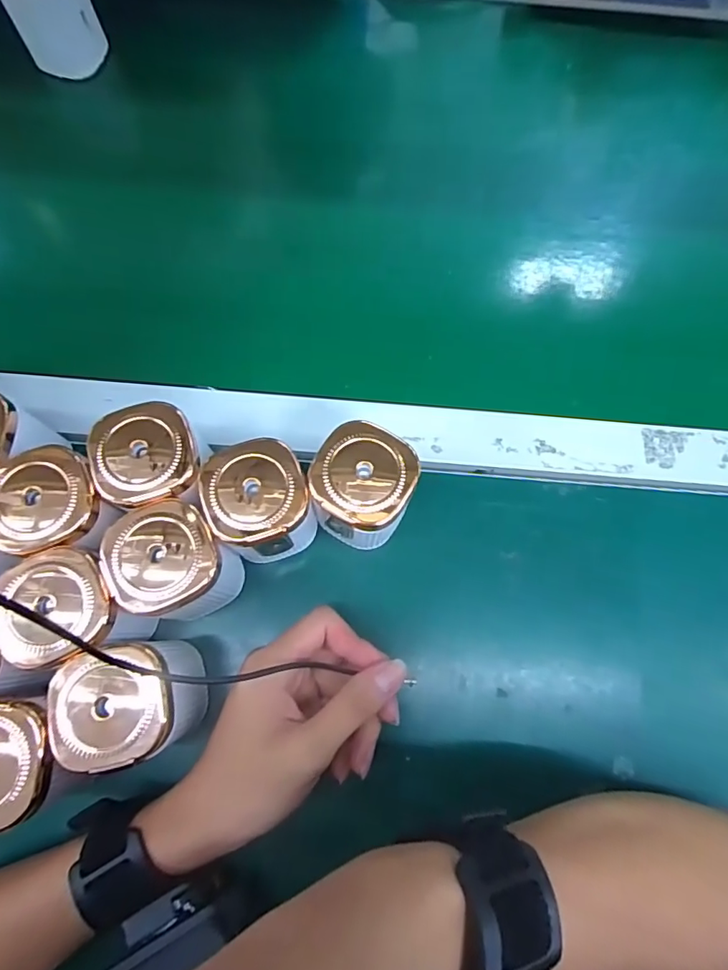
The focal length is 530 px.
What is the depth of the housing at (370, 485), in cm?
30.9
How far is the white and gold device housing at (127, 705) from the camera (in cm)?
27.3
